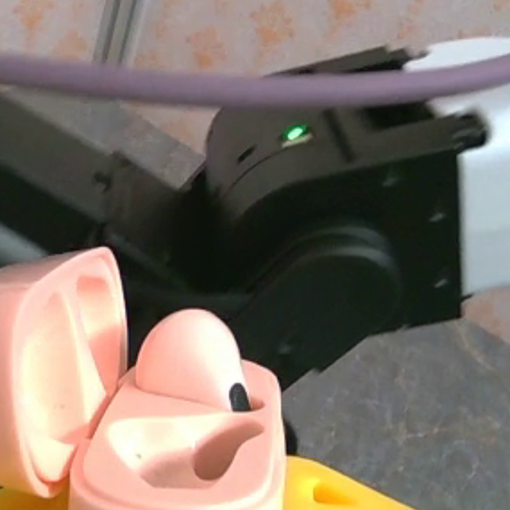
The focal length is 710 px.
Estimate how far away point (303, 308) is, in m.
0.175
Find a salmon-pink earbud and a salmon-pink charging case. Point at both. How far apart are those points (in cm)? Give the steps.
Salmon-pink earbud: pixel (190, 355), depth ~ 8.1 cm
Salmon-pink charging case: pixel (36, 401), depth ~ 7.0 cm
Difference across the image ~ 1.6 cm
Depth difference = 8.1 - 7.0 = 1.1 cm
Total distance = sqrt(difference across the image**2 + depth difference**2) = sqrt(1.6**2 + 1.1**2) = 1.9 cm
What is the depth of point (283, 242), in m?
0.178
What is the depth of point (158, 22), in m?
0.888
